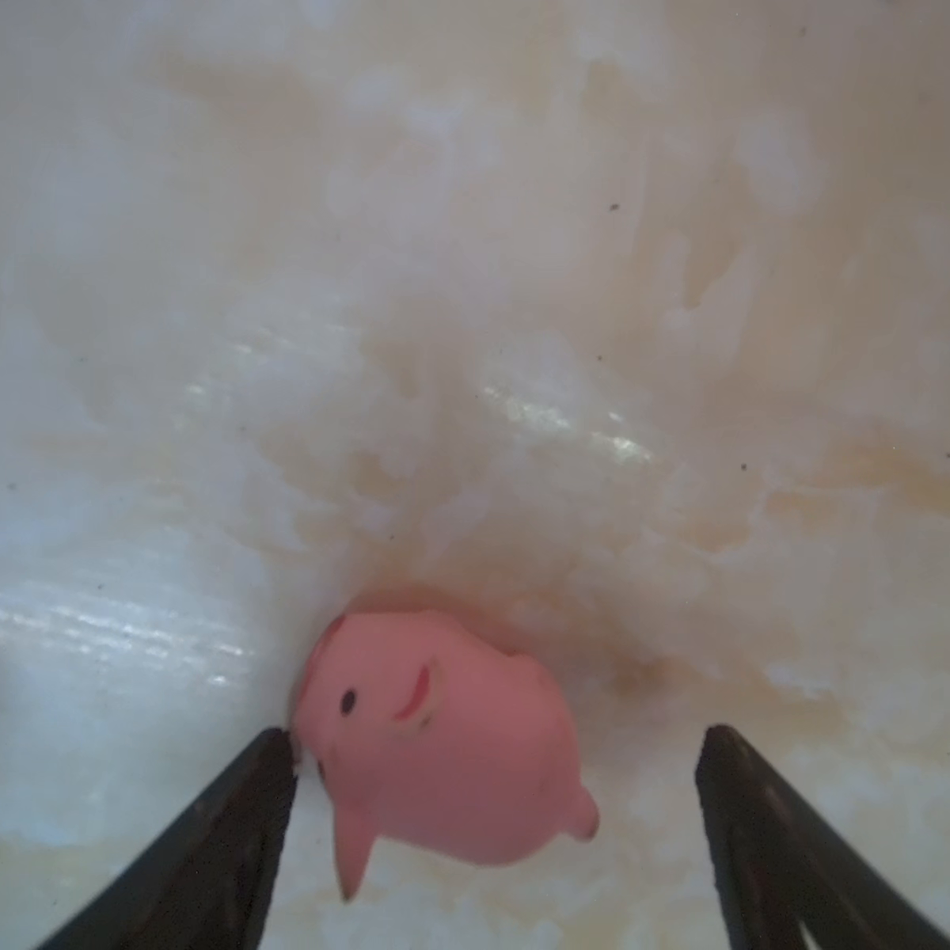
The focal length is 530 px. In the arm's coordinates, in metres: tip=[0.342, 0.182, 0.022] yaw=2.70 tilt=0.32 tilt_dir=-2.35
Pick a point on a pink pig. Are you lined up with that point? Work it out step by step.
Pink pig: pixel (437, 730)
Spot straight below the gripper: (488, 754)
Offset right in the image ~ -0.010 m
Offset up in the image ~ 0.013 m
Image right, in the arm's axes = (cos(yaw), sin(yaw)) = (cos(2.70), sin(2.70)) = (-0.904, 0.427)
Image up, in the arm's axes = (-sin(yaw), cos(yaw)) = (-0.427, -0.904)
Move = offset right * image right + offset up * image up = -0.010 * (-0.904, 0.427) + 0.013 * (-0.427, -0.904) = (0.003, -0.016) m
Target = tip + move = (0.342, 0.182) + (0.003, -0.016) = (0.345, 0.166) m
Length of the move = sqrt(0.003**2 + (-0.016)**2) = 0.016 m
Lined up (within 0.02 m)? 0.016 < 0.02, so yes
